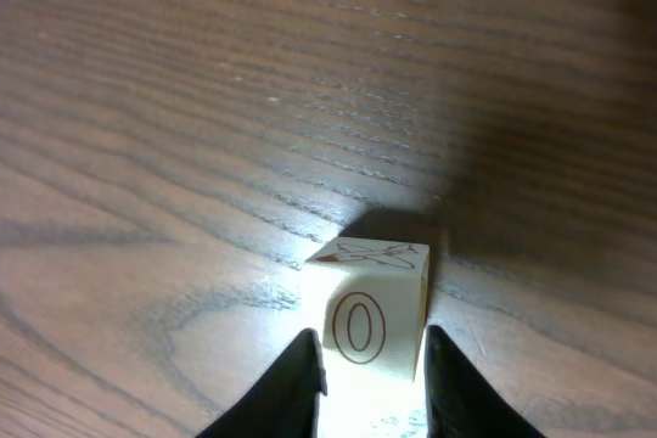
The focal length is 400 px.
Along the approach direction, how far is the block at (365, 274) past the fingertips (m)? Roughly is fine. 0.01 metres
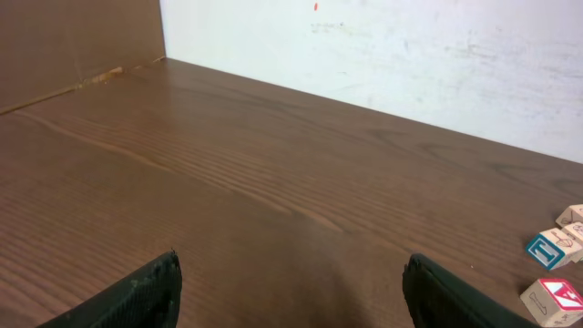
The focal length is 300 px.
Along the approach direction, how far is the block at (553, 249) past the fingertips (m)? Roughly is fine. 0.17 metres
